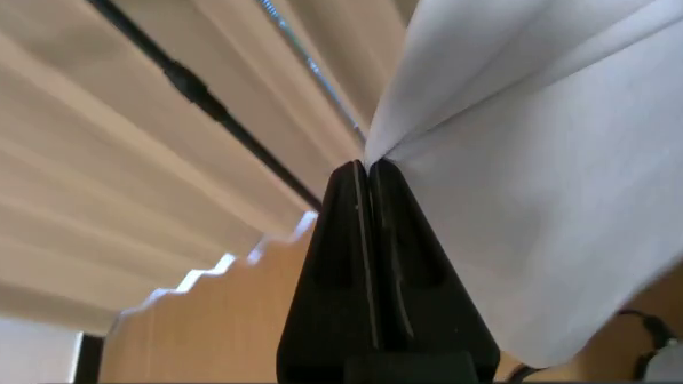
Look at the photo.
<question>How far is the surface at (201, 376) from me, looking through this camera? (Unit: inches) Round it.</question>
<answer>approx. 51 inches</answer>
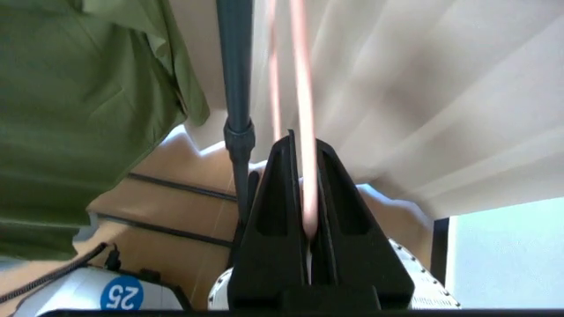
<question>How far is the surface at (490, 240) from me, looking through this camera? (Unit: inches) Round it.</question>
<answer>approx. 35 inches</answer>
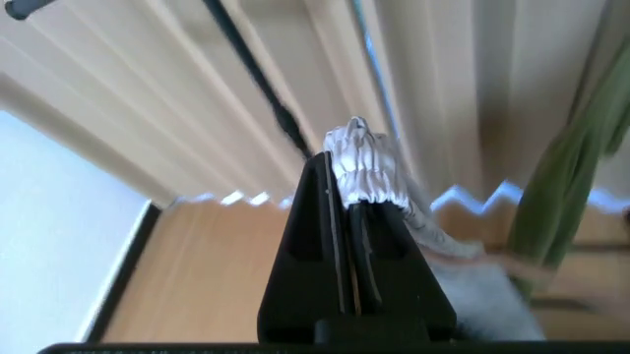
<question>How far is the surface at (460, 191) from me, looking through this camera? (Unit: inches) Round it.</question>
<answer>approx. 48 inches</answer>
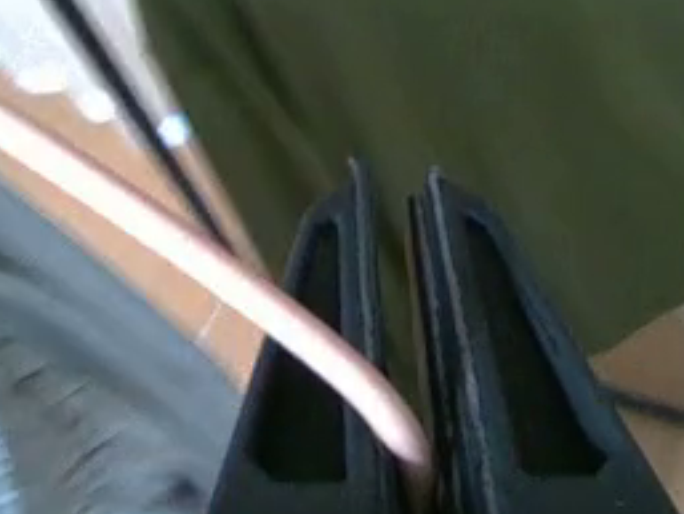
<question>How far is the surface at (256, 195) from me, looking through this camera? (Unit: inches) Round it.</question>
<answer>approx. 18 inches</answer>
